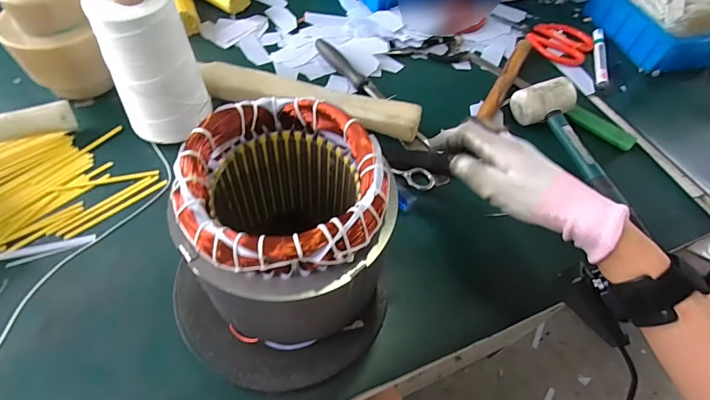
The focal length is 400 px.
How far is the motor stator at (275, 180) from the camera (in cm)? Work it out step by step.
Opposite edges: (282, 97), (282, 345)
Actual size parallel to the image plane ~ 19.5 cm
Apparent size = 345 - 97 = 248 px
Depth = focal length * actual size / apparent size = 400 * 19.5 / 248 = 31.5 cm
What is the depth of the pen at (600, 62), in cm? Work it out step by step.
Opposite edges: (597, 28), (603, 89)
Actual size parallel to the image plane ~ 9.4 cm
Apparent size = sqrt((603 - 597)**2 + (89 - 28)**2) = 61 px
Depth = focal length * actual size / apparent size = 400 * 9.4 / 61 = 61.6 cm
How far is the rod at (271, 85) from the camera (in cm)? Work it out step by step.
Opposite edges: (202, 78), (420, 124)
Actual size parallel to the image plane ~ 27.9 cm
Apparent size = sqrt((420 - 202)**2 + (124 - 78)**2) = 223 px
Depth = focal length * actual size / apparent size = 400 * 27.9 / 223 = 50.0 cm
